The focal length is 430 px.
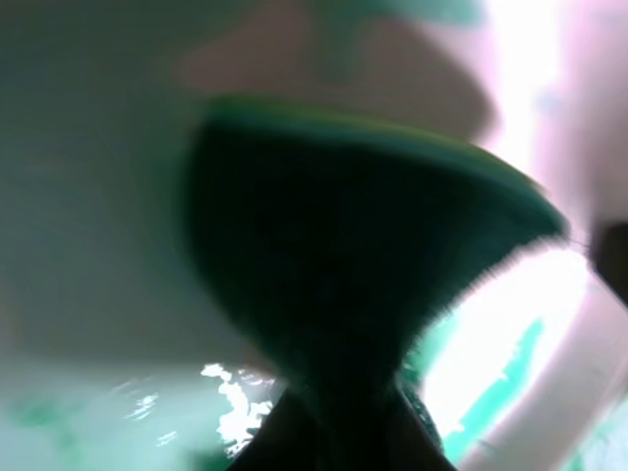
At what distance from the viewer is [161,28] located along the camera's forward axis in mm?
74

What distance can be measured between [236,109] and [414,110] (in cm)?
3.9

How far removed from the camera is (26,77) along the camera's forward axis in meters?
0.073

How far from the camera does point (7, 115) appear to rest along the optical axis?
7.4 centimetres

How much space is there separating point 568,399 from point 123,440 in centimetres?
14.8

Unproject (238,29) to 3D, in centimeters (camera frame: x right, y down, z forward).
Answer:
(-1.3, -3.7, 7.8)

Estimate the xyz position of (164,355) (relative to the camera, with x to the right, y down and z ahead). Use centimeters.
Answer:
(-3.5, 2.8, 10.3)

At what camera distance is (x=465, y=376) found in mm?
134

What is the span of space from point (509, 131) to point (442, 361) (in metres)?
0.070

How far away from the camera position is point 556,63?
0.317ft

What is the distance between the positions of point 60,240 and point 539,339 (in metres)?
0.141

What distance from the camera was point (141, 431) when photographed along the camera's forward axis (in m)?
0.109

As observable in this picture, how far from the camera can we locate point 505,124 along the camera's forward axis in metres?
0.102

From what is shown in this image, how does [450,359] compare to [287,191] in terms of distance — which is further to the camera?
[450,359]

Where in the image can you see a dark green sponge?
(352, 221)

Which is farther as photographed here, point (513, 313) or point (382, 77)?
point (513, 313)

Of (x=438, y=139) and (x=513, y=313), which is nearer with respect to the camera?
(x=438, y=139)

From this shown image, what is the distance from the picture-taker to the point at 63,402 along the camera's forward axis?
99 mm
